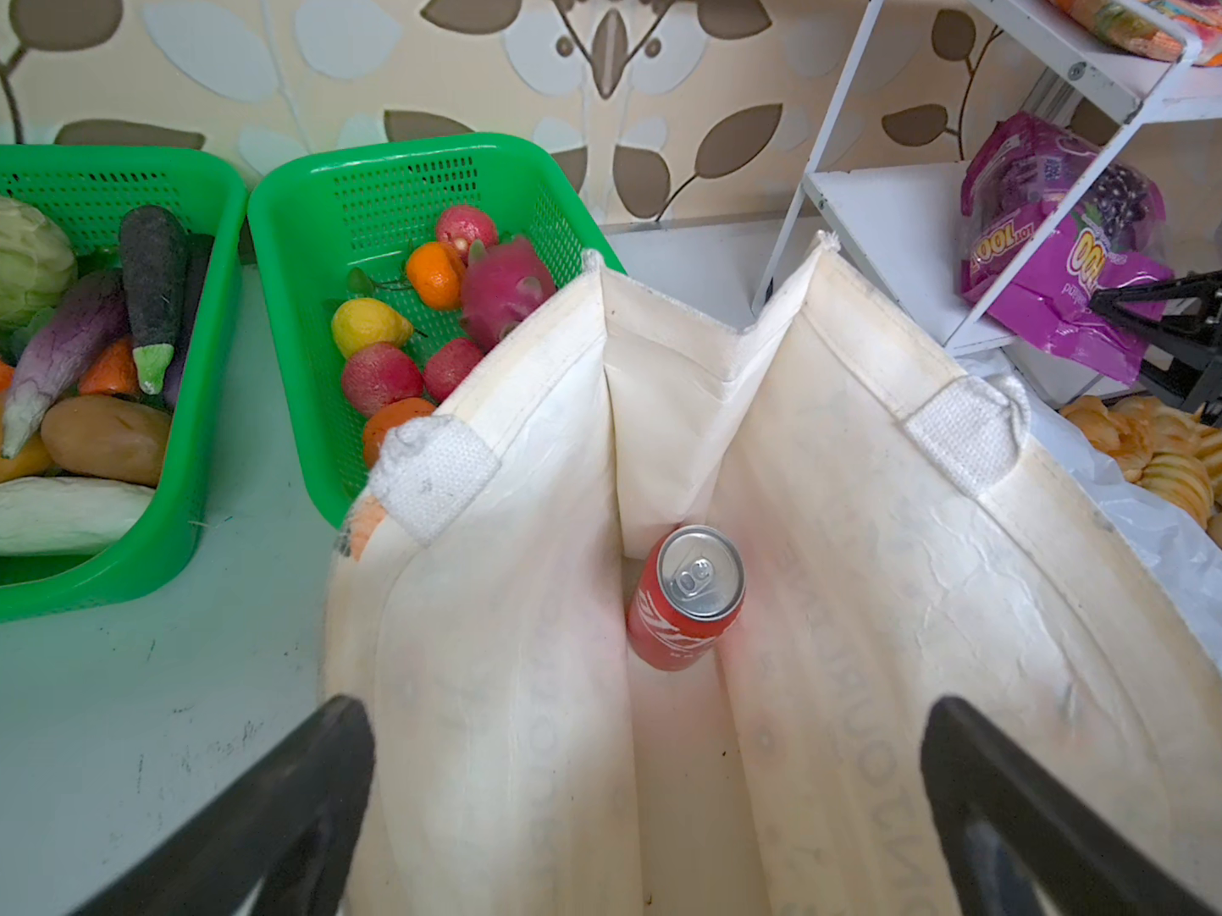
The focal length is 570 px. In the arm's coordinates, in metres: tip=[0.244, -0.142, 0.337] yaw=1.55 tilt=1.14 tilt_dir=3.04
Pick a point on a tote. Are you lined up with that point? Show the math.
Tote: pixel (586, 783)
Spot straight below the gripper: (557, 835)
Gap right in the image ≈ 0.016 m
Gap up in the image ≈ 0.023 m
Image right, in the arm's axes = (cos(yaw), sin(yaw)) = (cos(1.55), sin(1.55)) = (0.021, 1.000)
Image up, in the arm's axes = (-sin(yaw), cos(yaw)) = (-1.000, 0.021)
Move = gap right · image right + gap up · image up = 0.016 · (0.021, 1.000) + 0.023 · (-1.000, 0.021) = (-0.023, 0.016) m
Target = tip + move = (0.244, -0.142) + (-0.023, 0.016) = (0.221, -0.126) m
Length of the move = √((-0.023)² + 0.016²) = 0.028 m
Lined up (within 0.02 m)? 0.028 ≥ 0.02, so no
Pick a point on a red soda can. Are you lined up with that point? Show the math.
Red soda can: pixel (693, 579)
Spot straight below the gripper: (557, 835)
Gap right in the image ≈ 0.067 m
Gap up in the image ≈ 0.113 m
Image right, in the arm's axes = (cos(yaw), sin(yaw)) = (cos(1.55), sin(1.55)) = (0.021, 1.000)
Image up, in the arm's axes = (-sin(yaw), cos(yaw)) = (-1.000, 0.021)
Move = gap right · image right + gap up · image up = 0.067 · (0.021, 1.000) + 0.113 · (-1.000, 0.021) = (-0.112, 0.069) m
Target = tip + move = (0.244, -0.142) + (-0.112, 0.069) = (0.132, -0.073) m
Length of the move = √((-0.112)² + 0.069²) = 0.132 m
Lined up (within 0.02 m)? 0.132 ≥ 0.02, so no
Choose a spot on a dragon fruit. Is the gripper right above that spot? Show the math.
Dragon fruit: pixel (507, 286)
Spot straight below the gripper: (557, 835)
Gap right in the image ≈ -0.073 m
Gap up in the image ≈ 0.343 m
Image right, in the arm's axes = (cos(yaw), sin(yaw)) = (cos(1.55), sin(1.55)) = (0.021, 1.000)
Image up, in the arm's axes = (-sin(yaw), cos(yaw)) = (-1.000, 0.021)
Move = gap right · image right + gap up · image up = -0.073 · (0.021, 1.000) + 0.343 · (-1.000, 0.021) = (-0.345, -0.066) m
Target = tip + move = (0.244, -0.142) + (-0.345, -0.066) = (-0.101, -0.208) m
Length of the move = √((-0.345)² + (-0.066)²) = 0.351 m
Lined up (within 0.02 m)? 0.351 ≥ 0.02, so no
